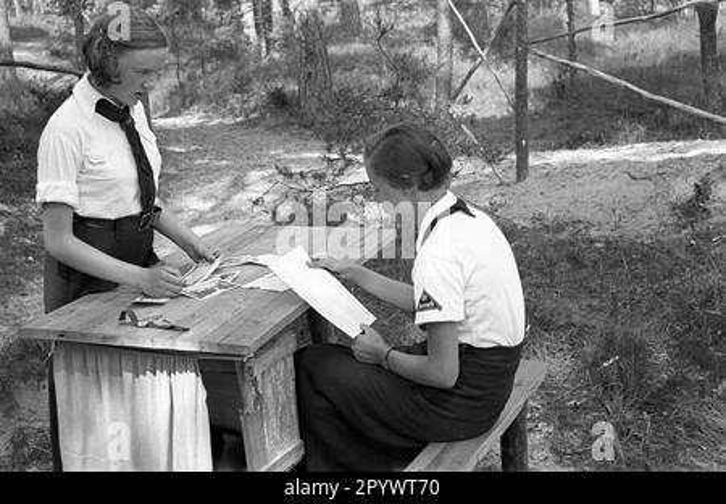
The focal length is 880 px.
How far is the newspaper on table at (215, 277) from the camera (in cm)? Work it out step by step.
Edge pixels: (185, 277), (250, 258)
Real size ≈ 22.6 cm
Apparent size = √((250 − 185)² + (277 − 258)²) = 68 px
Depth = focal length × real size ÷ apparent size = 880 × 22.6 ÷ 68 = 292.5 cm
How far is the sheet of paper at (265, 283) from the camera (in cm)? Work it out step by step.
Edge pixels: (244, 284), (289, 289)
Real size ≈ 14.4 cm
Apparent size = √((289 − 244)² + (289 − 284)²) = 45 px
Depth = focal length × real size ÷ apparent size = 880 × 14.4 ÷ 45 = 281.6 cm
